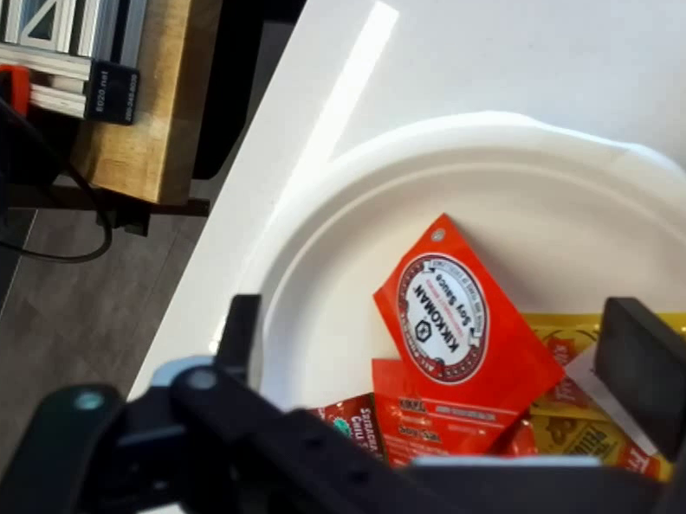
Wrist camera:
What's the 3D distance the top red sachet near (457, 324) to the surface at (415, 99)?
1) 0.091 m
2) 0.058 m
1
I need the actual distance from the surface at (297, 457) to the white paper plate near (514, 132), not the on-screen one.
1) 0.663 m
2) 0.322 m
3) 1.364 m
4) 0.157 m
4
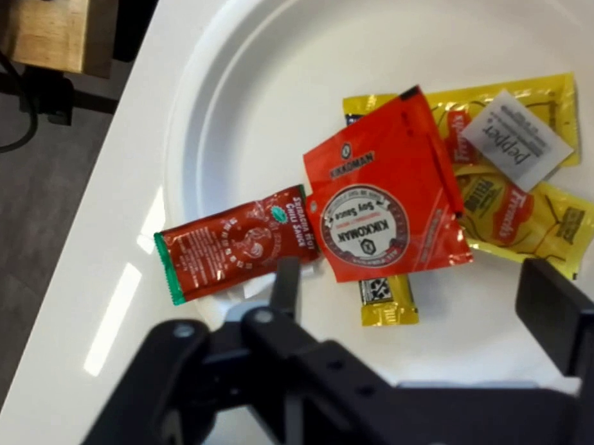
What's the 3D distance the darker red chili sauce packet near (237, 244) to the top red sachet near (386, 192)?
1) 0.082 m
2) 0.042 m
1
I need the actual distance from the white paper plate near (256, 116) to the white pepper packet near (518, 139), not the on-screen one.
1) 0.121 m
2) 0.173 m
1
